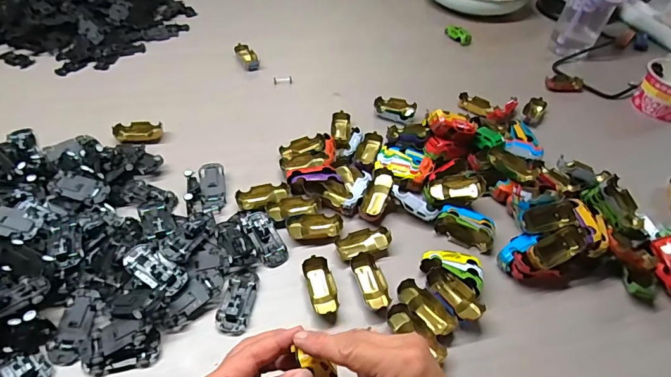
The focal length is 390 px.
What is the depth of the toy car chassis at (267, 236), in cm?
44.4
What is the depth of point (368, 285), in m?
0.405
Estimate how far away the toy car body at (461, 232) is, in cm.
46.5
